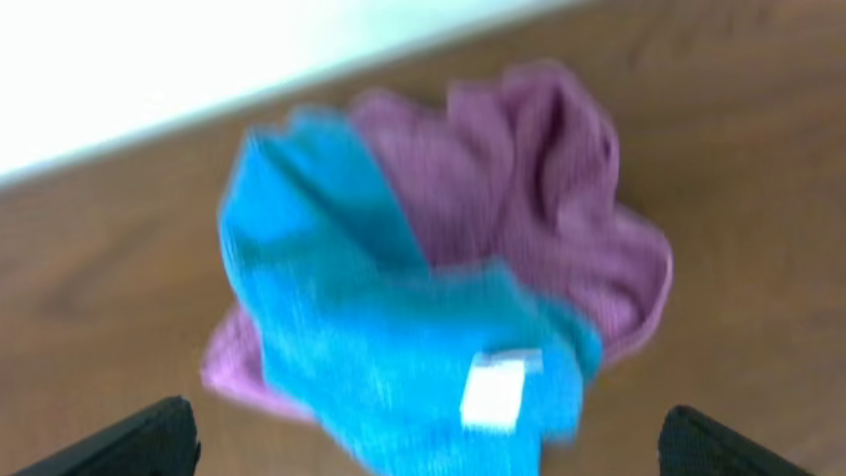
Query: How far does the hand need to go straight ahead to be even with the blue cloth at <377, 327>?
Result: 8.0 cm
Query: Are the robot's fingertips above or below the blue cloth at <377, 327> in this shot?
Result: below
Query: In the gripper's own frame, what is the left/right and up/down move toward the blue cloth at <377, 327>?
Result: left: 1.8 cm; down: 2.4 cm
